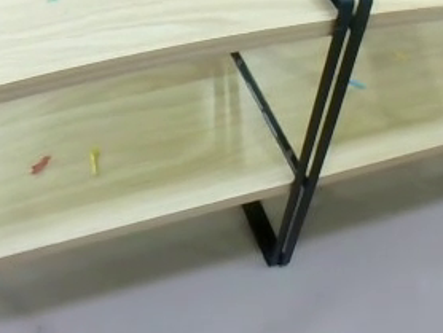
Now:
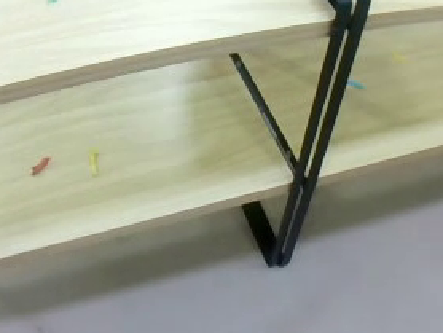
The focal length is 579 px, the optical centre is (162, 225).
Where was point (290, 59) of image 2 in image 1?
[292, 59]
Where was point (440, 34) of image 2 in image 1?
[441, 33]
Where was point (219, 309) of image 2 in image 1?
[219, 309]
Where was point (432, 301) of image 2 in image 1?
[432, 301]
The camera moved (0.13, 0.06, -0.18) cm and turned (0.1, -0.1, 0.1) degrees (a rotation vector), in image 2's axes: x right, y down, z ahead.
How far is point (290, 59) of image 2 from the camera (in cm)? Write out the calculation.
Same point in image 1: (292, 59)
Lens distortion: too large to triangulate
Depth ~ 57.5 cm
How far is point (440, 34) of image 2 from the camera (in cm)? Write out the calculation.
Same point in image 1: (441, 33)
Lens distortion: too large to triangulate
Depth ~ 59.8 cm
